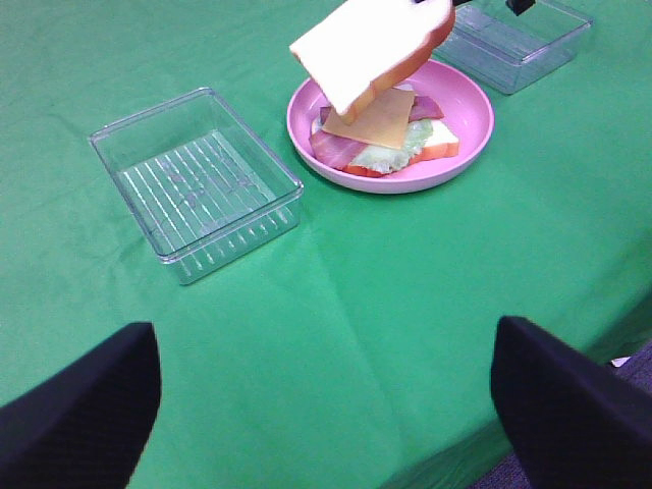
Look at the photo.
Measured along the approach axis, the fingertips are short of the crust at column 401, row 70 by 318 millimetres.
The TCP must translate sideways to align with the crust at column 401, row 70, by 67 millimetres to the right.
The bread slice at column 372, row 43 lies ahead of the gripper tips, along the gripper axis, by 326 millimetres.
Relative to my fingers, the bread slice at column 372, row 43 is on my right.
